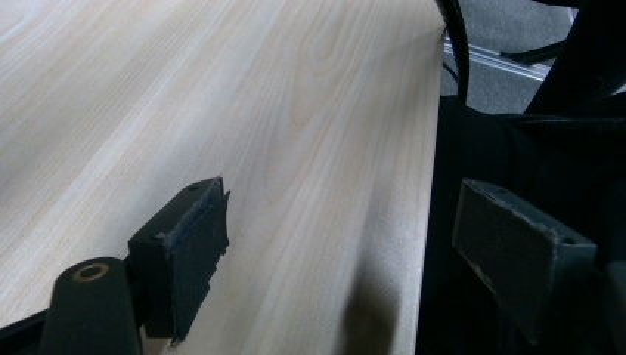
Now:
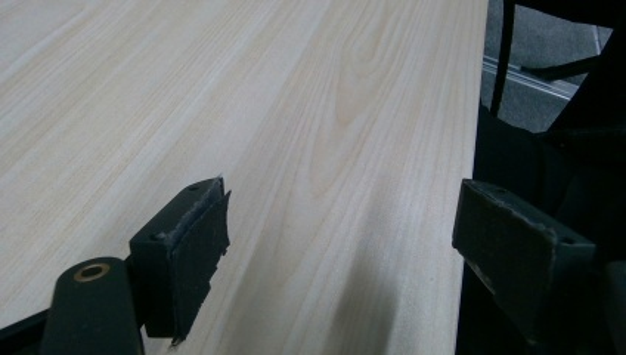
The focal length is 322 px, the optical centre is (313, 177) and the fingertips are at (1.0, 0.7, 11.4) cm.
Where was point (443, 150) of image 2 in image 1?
[403, 146]
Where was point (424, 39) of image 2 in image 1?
[383, 33]
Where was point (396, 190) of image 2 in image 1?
[353, 190]
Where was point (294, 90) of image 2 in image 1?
[248, 93]
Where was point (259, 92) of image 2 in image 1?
[211, 97]
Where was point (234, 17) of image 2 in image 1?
[185, 19]
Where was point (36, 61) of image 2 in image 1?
out of view
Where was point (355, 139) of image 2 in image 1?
[311, 140]
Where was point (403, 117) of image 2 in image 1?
[362, 115]
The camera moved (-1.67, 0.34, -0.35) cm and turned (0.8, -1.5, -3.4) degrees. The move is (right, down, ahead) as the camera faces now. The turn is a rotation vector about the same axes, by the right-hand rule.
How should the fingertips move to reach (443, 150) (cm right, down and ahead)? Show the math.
In image 1: (403, 146)
Lens distortion: small
With the camera's turn undone = (403, 146) rotated by (-0.8, 1.5, 3.4) degrees = (414, 156)
Disparity in x = 414 - 443 = -29 px
Pixels from centre = 414 - 313 = 101 px
Depth = (focal length * move right - pixels from centre * move ahead) / disparity = (322 * (-1.67) - 101 * (-0.35)) / (-29) = (-537.74 - (-35.35)) / (-29) = -502.39 / (-29) = 17.3 cm
Right of the camera = (x - centre x) * depth / focal length = (443 - 313) * 17.3 / 322 = 7.0 cm
Down from the camera = (y - centre y) * depth / focal length = (150 - 177) * 17.3 / 322 = -1.5 cm
From the fingertips = (right, down, depth) - fingertips = (7.0, -1.5, 17.3) - (1.0, 0.7, 11.4) = (6.0, -2.2, 5.9) cm
Is that point where the fingertips would close? no
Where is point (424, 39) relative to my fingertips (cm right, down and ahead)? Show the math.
In image 1: (383, 33)
Lens distortion: small
With the camera's turn undone = (383, 33) rotated by (-0.8, 1.5, 3.4) degrees = (400, 42)
Disparity in x = 400 - 424 = -24 px
Pixels from centre = 400 - 313 = 87 px
Depth = (focal length * move right - pixels from centre * move ahead) / disparity = (322 * (-1.67) - 87 * (-0.35)) / (-24) = (-537.74 - (-30.45)) / (-24) = -507.29 / (-24) = 21.1 cm
Right of the camera = (x - centre x) * depth / focal length = (424 - 313) * 21.1 / 322 = 7.3 cm
Down from the camera = (y - centre y) * depth / focal length = (39 - 177) * 21.1 / 322 = -9.0 cm
From the fingertips = (right, down, depth) - fingertips = (7.3, -9.0, 21.1) - (1.0, 0.7, 11.4) = (6.3, -9.7, 9.7) cm
Is that point where the fingertips would close? no
